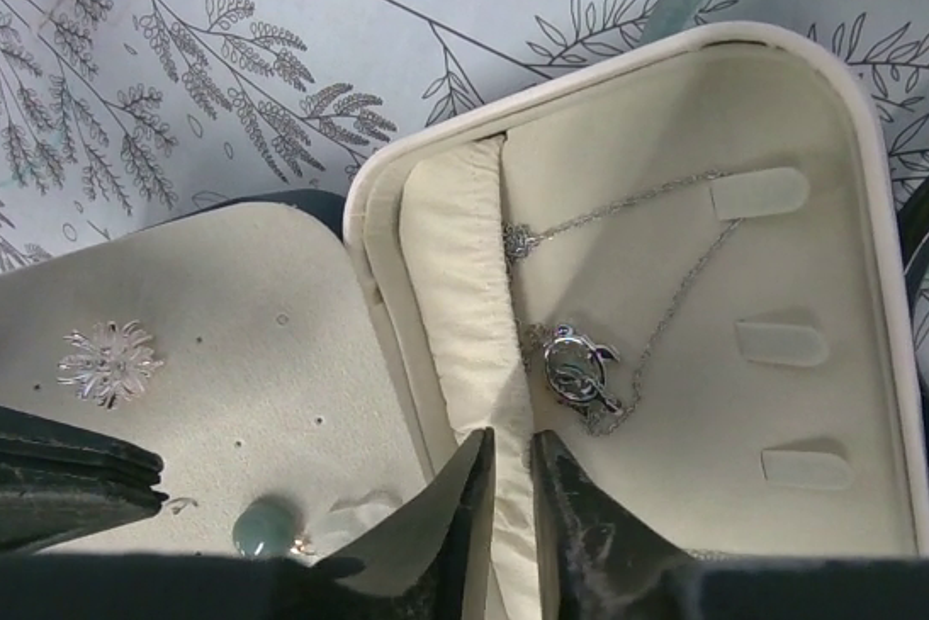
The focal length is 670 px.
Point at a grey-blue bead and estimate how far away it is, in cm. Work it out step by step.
Pixel: (264, 530)
Opposite edges: (233, 528), (298, 528)
Span in pixels = 298 - 233 = 65 px
Actual span ≈ 1.5 cm
Distance from the camera = focal length × actual span / span in pixels = 670 × 1.5 / 65 = 15.5 cm
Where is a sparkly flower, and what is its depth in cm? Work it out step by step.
Pixel: (112, 364)
Opposite edges: (61, 383), (148, 346)
Span in pixels = √((148 - 61)² + (383 - 346)²) = 95 px
Actual span ≈ 2.2 cm
Distance from the camera = focal length × actual span / span in pixels = 670 × 2.2 / 95 = 15.5 cm
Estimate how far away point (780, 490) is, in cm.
12.8
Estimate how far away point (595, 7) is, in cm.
14.0
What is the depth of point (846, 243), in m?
0.10
